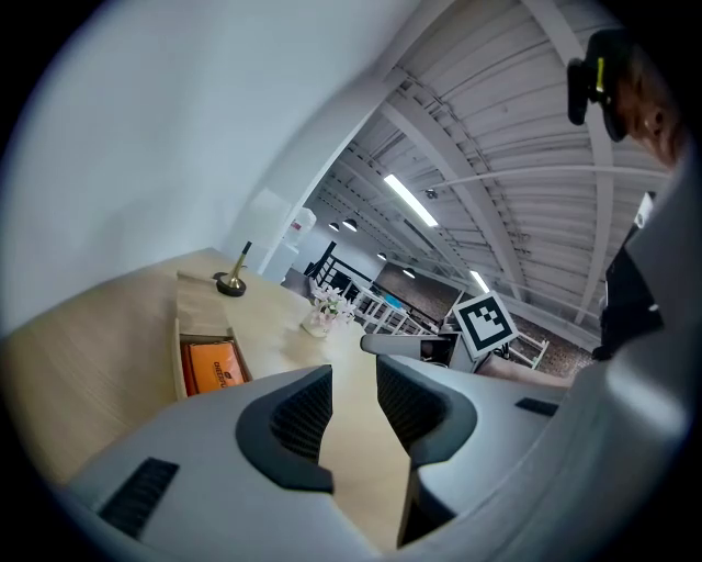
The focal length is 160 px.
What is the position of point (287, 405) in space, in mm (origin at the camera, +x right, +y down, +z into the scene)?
(-30, 58, 61)

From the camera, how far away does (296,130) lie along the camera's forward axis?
0.77 m

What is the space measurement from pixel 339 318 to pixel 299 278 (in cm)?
404.3

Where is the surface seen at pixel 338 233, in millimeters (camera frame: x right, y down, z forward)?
(-461, -1322, 4820)

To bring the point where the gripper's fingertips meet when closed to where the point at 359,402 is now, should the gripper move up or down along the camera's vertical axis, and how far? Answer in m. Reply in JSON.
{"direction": "down", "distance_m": 0.315}

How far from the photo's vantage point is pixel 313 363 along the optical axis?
475 mm

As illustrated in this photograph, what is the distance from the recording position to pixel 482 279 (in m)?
3.37

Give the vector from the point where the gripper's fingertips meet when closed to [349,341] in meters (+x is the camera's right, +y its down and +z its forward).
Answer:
(-0.030, 0.257, 0.656)

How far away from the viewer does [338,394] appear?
40.8cm

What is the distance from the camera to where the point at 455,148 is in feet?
4.92

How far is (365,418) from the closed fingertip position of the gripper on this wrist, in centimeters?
42.2

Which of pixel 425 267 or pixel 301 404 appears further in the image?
pixel 425 267

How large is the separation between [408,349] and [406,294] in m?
4.79

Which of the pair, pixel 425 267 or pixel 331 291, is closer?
pixel 331 291

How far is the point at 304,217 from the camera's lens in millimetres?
1756

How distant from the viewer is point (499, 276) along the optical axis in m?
3.35

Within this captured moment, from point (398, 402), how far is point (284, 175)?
127.5 centimetres

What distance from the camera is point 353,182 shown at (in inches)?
163.90

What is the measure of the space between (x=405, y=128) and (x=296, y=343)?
2.15 metres

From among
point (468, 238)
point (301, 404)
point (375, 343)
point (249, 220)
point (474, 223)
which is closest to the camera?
point (301, 404)

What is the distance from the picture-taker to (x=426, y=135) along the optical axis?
4.458ft

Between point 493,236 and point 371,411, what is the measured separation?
2.99 metres

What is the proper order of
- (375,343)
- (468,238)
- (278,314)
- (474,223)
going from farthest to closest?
(468,238), (474,223), (278,314), (375,343)

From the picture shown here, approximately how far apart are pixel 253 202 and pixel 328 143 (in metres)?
0.92

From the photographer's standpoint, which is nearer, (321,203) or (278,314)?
(278,314)

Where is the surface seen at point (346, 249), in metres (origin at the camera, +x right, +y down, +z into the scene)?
(-0.230, -0.826, 4.846)

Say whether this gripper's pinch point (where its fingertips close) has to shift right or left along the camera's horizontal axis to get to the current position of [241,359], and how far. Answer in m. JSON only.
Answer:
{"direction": "left", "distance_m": 0.203}
